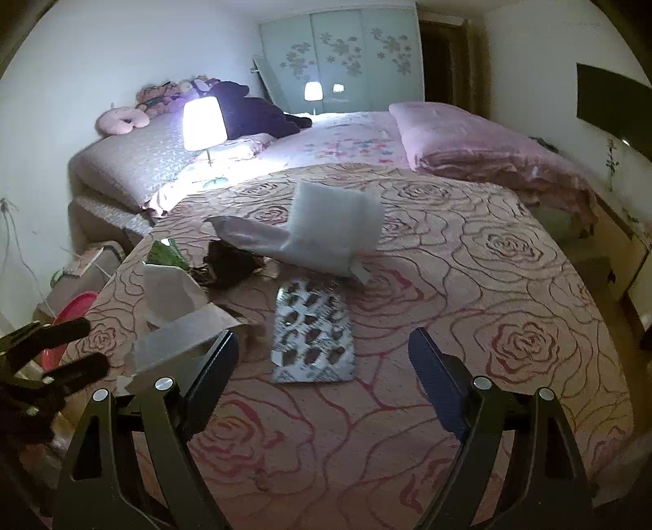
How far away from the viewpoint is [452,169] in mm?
623

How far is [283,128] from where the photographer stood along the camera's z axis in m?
1.410

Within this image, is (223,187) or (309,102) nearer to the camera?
(223,187)

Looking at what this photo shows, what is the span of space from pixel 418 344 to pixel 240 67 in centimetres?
329.9

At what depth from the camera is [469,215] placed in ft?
0.919

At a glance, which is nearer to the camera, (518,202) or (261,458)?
(261,458)

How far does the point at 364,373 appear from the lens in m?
0.152

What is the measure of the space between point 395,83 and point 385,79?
15.7cm

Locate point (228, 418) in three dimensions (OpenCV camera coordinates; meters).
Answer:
(-0.062, 0.097, 0.133)

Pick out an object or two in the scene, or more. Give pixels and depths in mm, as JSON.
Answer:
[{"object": "white foam block", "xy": [338, 216], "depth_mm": 180}, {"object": "wardrobe", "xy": [338, 57], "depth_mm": 2553}, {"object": "patterned foil bag", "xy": [313, 334], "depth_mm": 173}, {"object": "folded pink blanket", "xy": [468, 143], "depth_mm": 646}, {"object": "rose-patterned bedspread", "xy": [468, 285], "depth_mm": 196}, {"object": "white padded envelope", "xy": [252, 237], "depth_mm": 216}]

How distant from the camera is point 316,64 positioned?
2650 mm

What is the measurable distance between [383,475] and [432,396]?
69 millimetres

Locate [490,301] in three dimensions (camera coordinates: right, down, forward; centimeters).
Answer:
(14.1, 2.8, 17.9)

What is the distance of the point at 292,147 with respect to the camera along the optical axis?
1.151 m

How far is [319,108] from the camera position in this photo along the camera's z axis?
10.076 feet

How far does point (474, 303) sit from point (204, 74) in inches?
101.37

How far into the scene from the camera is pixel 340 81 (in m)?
2.785

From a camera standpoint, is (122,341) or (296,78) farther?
(296,78)
